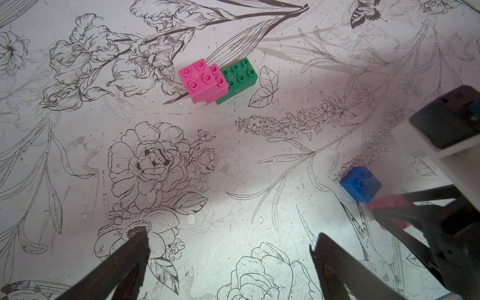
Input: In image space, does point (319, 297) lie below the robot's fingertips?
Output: Yes
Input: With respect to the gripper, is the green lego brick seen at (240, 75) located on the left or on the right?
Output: Right
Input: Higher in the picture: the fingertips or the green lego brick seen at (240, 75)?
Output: The green lego brick seen at (240, 75)
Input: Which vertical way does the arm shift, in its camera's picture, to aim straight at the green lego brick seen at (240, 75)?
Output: Up
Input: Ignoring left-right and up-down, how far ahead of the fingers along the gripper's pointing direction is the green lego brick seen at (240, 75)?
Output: 17.5 centimeters
